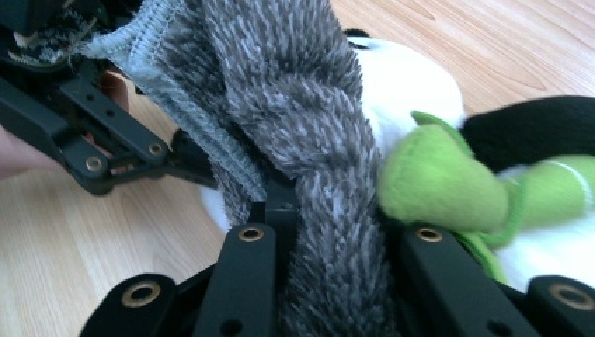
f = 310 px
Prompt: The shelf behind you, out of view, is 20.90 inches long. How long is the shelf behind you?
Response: 20.90 inches

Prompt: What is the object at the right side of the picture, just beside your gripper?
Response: It is a black and white plush toy with a green part, possibly a panda holding bamboo.

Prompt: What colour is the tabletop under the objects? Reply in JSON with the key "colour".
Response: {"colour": "light brown"}

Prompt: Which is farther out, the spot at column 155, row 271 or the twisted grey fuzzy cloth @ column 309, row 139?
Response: Farther: the spot at column 155, row 271

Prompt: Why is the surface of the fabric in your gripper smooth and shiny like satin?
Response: It isn't smooth and shiny; the fabric has a fuzzy, fluffy pile.

